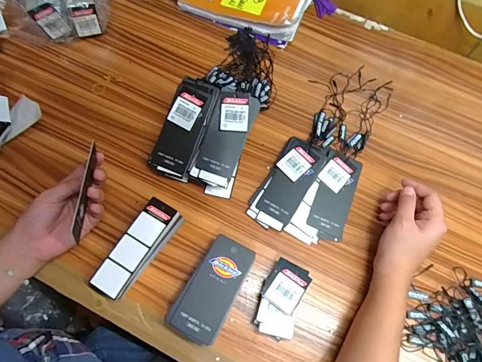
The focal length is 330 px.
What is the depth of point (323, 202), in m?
0.42
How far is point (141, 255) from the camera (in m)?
0.38
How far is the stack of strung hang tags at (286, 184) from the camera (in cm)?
43.6
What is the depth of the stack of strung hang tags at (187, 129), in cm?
42.9
